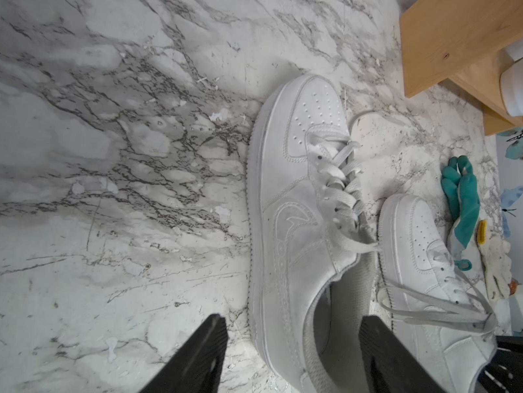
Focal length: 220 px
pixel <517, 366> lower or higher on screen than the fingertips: Lower
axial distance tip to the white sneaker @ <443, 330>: 104 millimetres
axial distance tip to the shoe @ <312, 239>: 73 millimetres
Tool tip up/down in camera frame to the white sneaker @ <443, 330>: Down
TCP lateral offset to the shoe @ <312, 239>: 15 millimetres to the right
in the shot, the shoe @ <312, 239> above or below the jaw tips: Above
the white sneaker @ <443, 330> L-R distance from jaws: 178 millimetres to the right
